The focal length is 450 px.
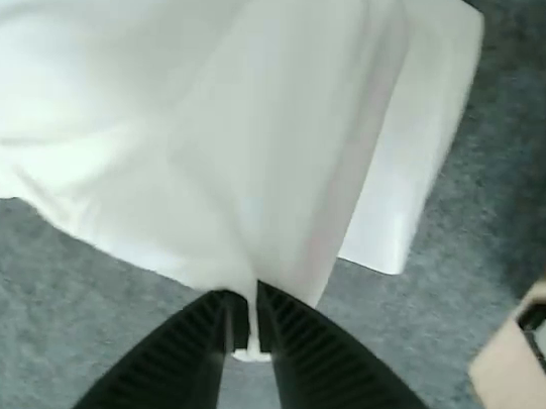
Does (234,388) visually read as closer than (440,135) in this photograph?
No

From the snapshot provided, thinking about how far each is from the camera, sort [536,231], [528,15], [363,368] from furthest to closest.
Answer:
[536,231]
[528,15]
[363,368]

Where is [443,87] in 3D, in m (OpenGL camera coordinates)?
(0.072, 0.049, -0.192)

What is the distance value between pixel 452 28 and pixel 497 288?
11.9 centimetres

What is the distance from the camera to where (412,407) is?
0.262 ft

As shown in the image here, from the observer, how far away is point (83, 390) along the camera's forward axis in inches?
10.81

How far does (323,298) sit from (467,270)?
7.0cm

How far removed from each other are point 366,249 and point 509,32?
0.356 ft

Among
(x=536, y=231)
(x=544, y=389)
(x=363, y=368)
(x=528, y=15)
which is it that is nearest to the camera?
(x=363, y=368)

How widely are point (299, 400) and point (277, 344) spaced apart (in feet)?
0.064

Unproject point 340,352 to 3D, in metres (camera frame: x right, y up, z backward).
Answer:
(0.014, -0.032, -0.097)

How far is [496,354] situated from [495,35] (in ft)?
0.497

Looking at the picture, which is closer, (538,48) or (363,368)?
(363,368)

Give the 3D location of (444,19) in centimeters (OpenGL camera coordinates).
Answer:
(7.0, 7.5, -18.6)

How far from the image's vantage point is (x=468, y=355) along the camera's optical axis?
22.9 centimetres

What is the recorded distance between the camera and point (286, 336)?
0.349 ft

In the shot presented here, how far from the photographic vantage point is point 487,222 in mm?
206

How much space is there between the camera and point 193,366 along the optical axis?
0.096 m

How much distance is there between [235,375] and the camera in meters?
0.257

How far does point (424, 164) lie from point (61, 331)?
217 millimetres

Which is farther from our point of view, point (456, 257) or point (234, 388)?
point (234, 388)

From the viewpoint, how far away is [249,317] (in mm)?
124

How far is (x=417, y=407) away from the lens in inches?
3.14
